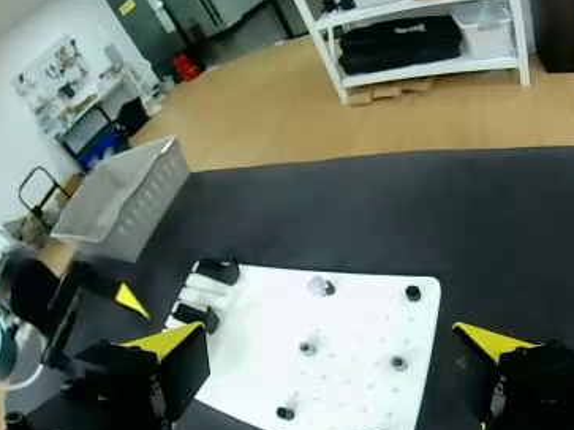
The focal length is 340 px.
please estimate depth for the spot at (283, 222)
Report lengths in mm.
408mm from the camera.
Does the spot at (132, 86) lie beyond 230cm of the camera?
Yes
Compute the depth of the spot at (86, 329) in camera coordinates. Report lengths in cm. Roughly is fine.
Its depth is about 47cm.
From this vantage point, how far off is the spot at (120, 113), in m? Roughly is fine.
Its depth is about 4.50m.
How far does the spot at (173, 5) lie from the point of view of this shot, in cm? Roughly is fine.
I'd say 388cm.
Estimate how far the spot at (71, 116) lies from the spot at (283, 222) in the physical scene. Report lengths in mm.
About 4942mm, straight-line.
